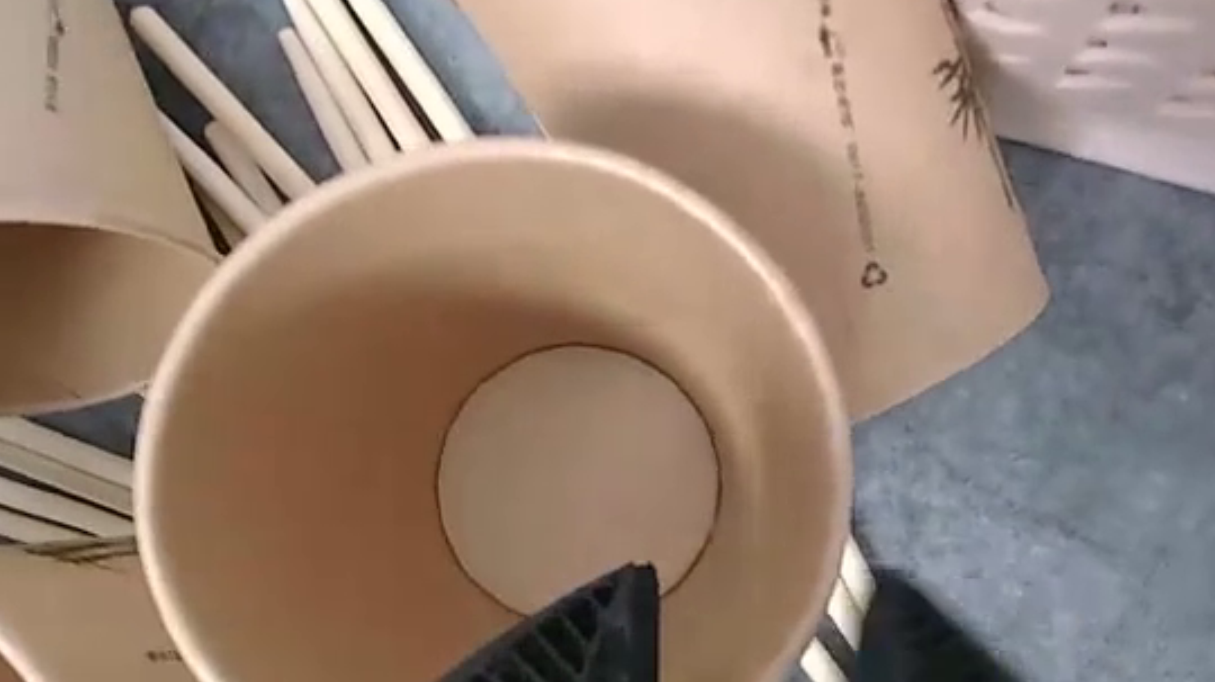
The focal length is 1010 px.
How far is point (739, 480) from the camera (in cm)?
17.8
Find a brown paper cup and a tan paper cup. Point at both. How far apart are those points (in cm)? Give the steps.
Brown paper cup: at (97, 338), depth ≈ 21.0 cm
Tan paper cup: at (498, 372), depth ≈ 19.8 cm
Offset in the image plane ≈ 8.6 cm
Depth offset = 21.0 - 19.8 = 1.2 cm
Total distance = sqrt(offset in the image plane^2 + depth offset^2) = sqrt(8.6^2 + 1.2^2) = 8.7 cm
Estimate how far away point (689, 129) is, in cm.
13.7
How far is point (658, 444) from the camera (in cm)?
20.0
